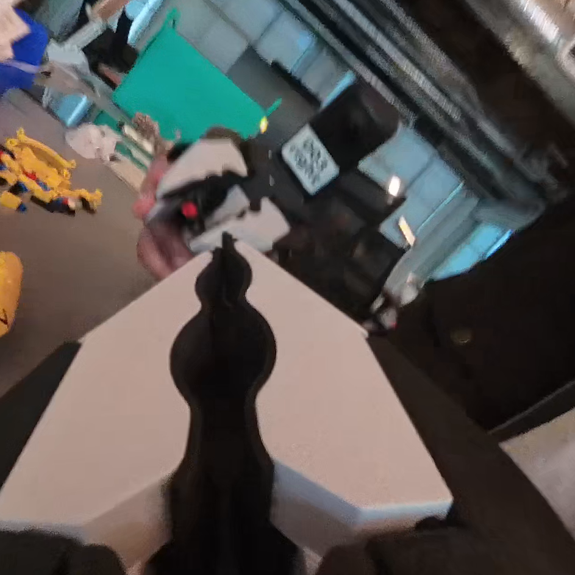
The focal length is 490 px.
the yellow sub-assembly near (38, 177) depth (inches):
17.7
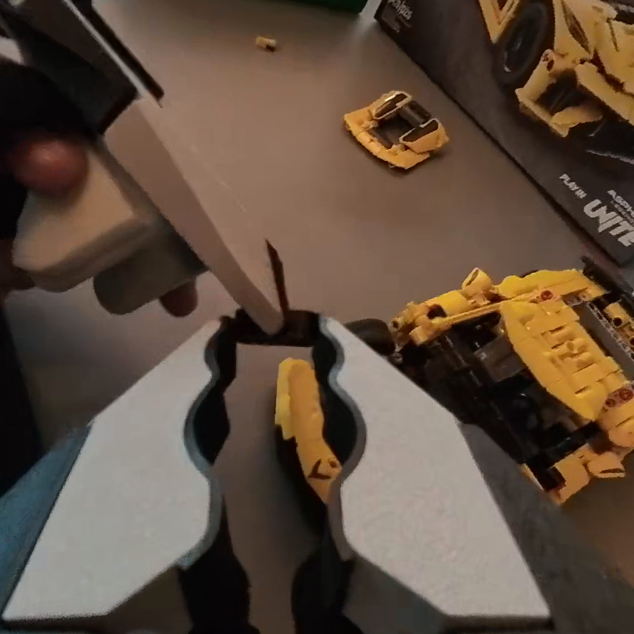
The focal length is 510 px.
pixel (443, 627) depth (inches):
2.3
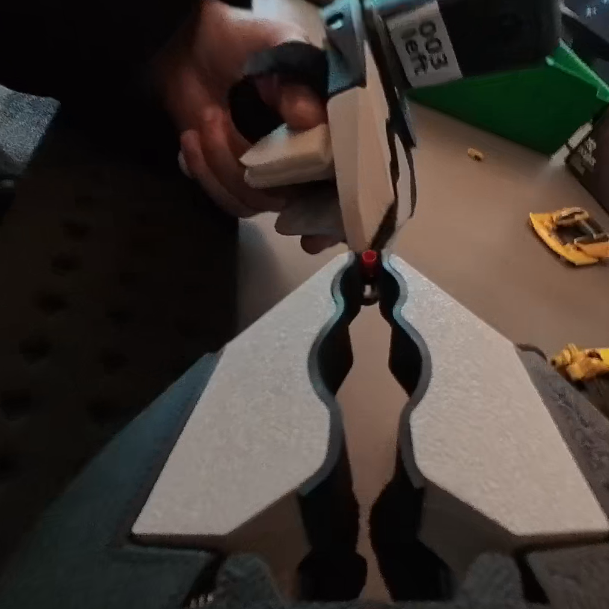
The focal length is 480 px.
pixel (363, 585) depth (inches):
7.2
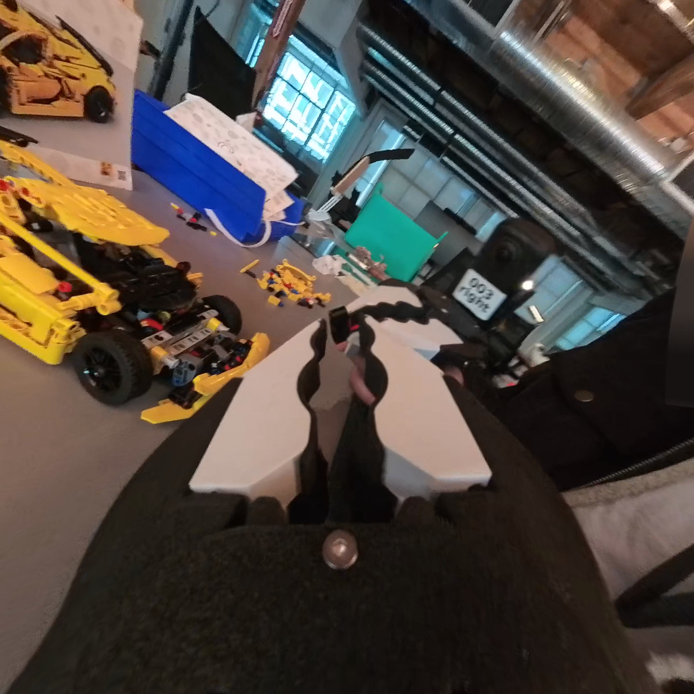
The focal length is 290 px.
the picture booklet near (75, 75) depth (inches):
12.2
